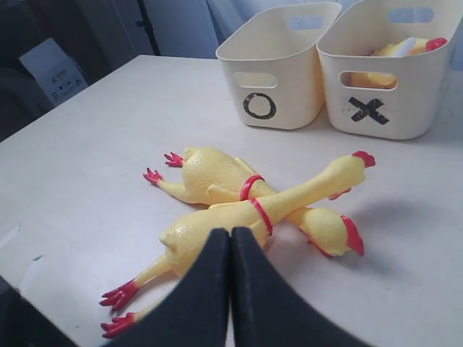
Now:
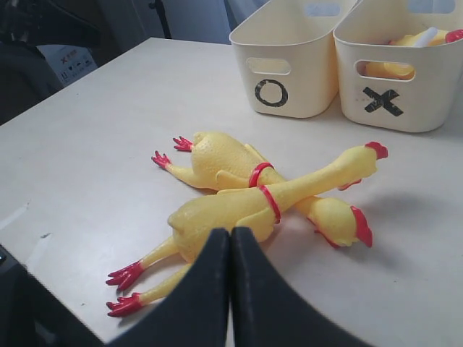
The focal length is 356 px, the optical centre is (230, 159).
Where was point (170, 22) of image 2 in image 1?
[158, 39]
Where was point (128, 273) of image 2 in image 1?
[122, 293]
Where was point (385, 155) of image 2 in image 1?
[373, 164]
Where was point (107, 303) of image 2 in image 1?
[101, 325]
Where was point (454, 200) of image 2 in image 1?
[443, 205]
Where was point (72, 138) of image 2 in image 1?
[63, 158]
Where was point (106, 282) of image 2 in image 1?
[100, 303]
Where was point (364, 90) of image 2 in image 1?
[349, 100]
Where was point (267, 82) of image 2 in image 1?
[255, 96]
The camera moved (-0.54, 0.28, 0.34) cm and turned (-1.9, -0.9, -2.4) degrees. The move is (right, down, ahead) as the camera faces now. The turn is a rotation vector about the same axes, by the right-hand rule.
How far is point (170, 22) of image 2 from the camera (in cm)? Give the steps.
Same point in image 1: (158, 39)
Lens distortion: small
Without the rotation = (158, 39) rotated by (1.9, 0.9, 2.4) degrees = (168, 23)
Parallax in x = 168 - 170 = -2 px, too small to triangulate
Estimated depth ≈ 166.3 cm
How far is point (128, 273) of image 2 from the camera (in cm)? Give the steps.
Same point in image 1: (122, 293)
Lens distortion: small
Without the rotation = (122, 293) rotated by (1.9, 0.9, 2.4) degrees = (124, 275)
Parallax in x = 124 - 128 = -4 px, too small to triangulate
Estimated depth ≈ 44.5 cm
